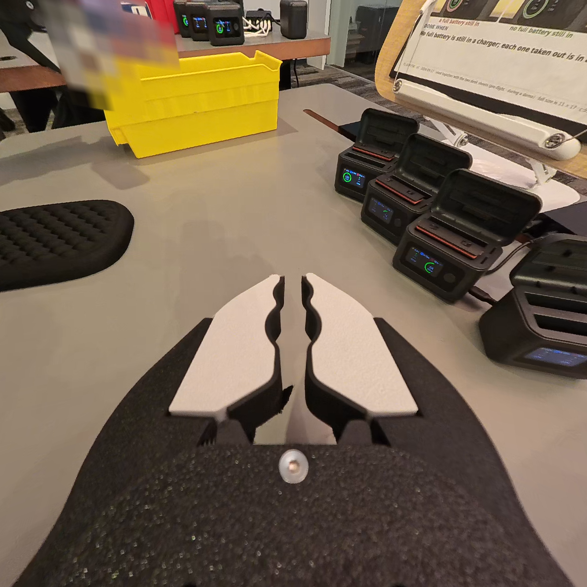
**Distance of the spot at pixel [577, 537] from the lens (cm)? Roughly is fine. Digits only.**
14

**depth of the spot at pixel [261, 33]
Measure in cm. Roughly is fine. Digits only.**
62

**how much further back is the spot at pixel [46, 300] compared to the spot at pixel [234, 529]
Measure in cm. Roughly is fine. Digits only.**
20

